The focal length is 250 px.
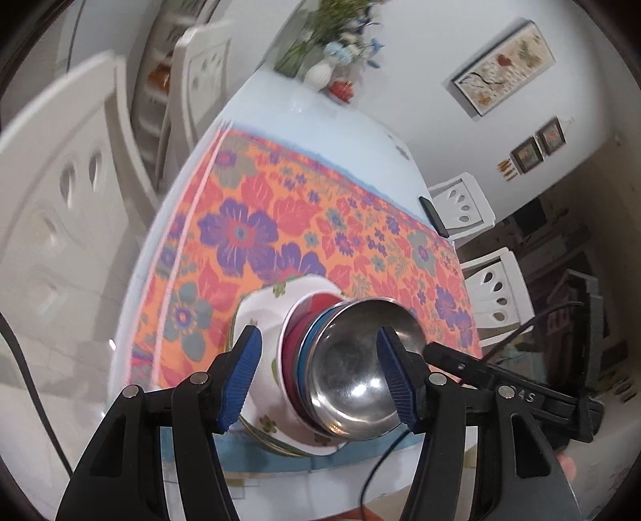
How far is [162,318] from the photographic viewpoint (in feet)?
0.680

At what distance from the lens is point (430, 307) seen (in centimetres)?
48.9

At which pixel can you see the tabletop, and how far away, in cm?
[353,132], 72.8 cm

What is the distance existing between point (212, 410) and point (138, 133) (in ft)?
4.149

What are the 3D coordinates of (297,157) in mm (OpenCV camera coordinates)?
(-41, -223, 464)

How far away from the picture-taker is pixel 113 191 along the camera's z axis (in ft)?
0.820

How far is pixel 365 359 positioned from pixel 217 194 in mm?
281

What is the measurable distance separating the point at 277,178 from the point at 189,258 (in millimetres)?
218

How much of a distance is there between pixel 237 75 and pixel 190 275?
0.767 metres

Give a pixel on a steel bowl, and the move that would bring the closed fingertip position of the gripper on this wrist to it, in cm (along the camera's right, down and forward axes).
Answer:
(353, 369), offset (2.7, 4.3, 4.5)

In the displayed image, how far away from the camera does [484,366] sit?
0.132 m

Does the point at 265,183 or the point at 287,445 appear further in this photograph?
the point at 265,183

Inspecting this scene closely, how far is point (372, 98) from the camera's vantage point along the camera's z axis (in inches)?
34.65

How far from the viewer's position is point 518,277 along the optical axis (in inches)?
28.64

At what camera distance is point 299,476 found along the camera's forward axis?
210mm

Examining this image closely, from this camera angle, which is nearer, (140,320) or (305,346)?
(305,346)

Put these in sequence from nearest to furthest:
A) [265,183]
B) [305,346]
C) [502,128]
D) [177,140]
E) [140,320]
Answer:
1. [305,346]
2. [140,320]
3. [265,183]
4. [177,140]
5. [502,128]

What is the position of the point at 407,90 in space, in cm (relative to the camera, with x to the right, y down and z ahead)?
(39.1, -77.6, 82.5)

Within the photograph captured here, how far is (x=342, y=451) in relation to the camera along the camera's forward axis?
246mm
